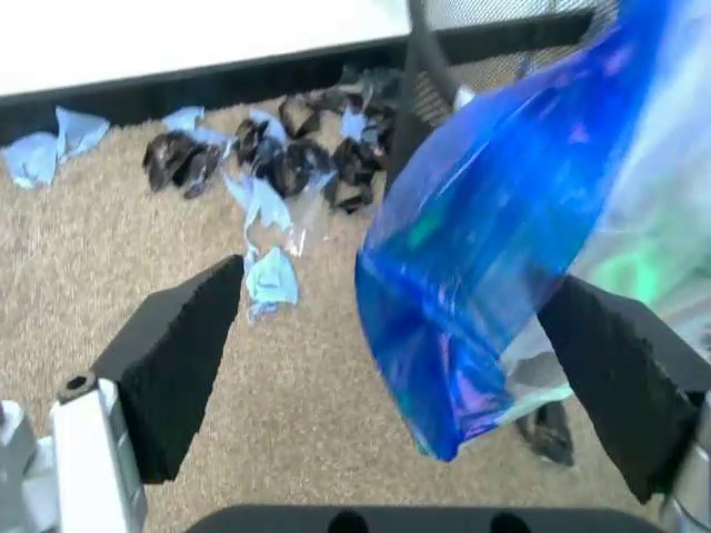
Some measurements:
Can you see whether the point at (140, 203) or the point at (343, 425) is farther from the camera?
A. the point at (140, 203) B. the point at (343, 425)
A
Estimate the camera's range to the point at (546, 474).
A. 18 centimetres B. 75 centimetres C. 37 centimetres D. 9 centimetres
C
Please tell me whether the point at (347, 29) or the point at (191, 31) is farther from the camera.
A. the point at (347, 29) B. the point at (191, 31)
A
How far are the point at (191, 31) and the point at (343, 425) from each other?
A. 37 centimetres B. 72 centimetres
A
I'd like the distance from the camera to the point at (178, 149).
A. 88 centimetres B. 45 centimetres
B
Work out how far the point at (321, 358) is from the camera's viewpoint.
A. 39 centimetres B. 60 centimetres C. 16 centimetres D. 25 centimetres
A
